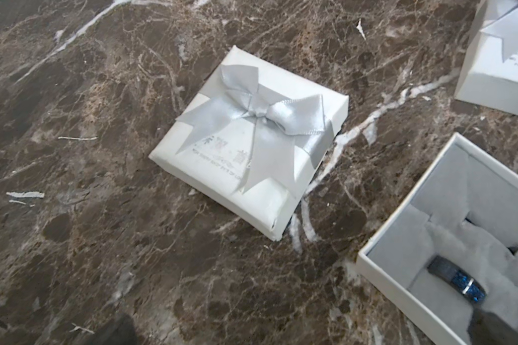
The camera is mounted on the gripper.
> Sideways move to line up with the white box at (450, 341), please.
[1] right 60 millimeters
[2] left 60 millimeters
[1] right 60 millimeters
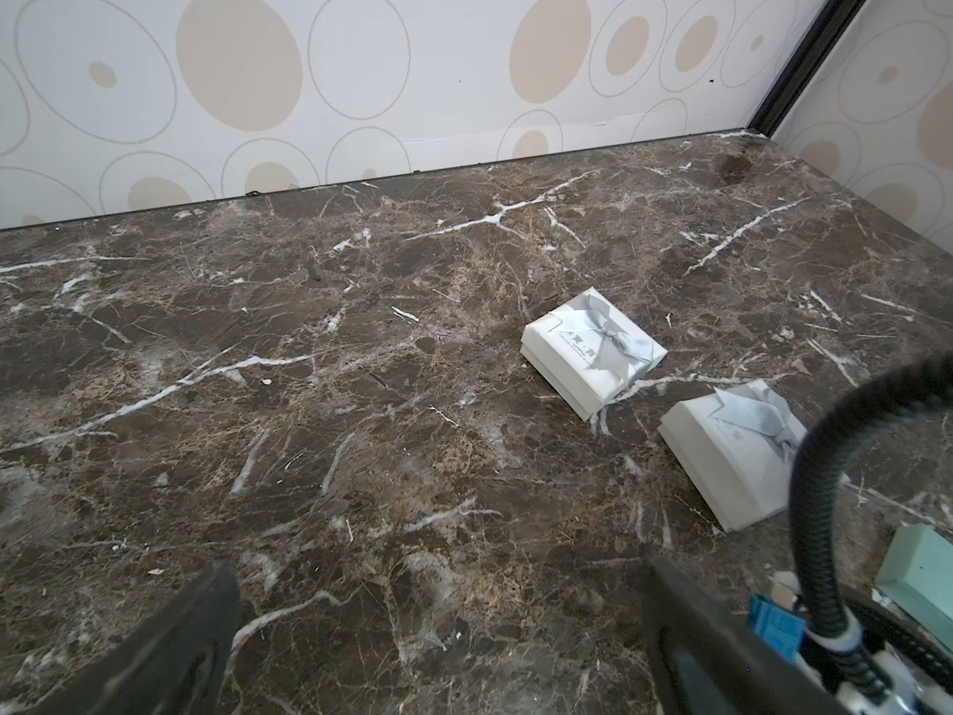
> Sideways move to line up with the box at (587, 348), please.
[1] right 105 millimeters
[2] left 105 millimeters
[1] right 105 millimeters
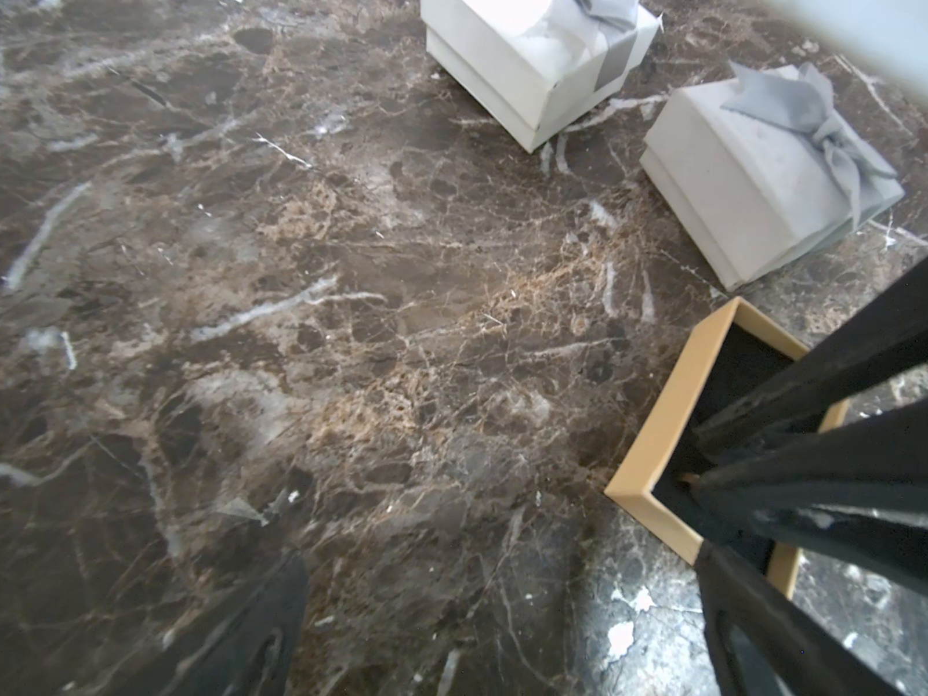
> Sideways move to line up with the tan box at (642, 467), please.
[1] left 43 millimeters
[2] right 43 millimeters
[2] right 43 millimeters
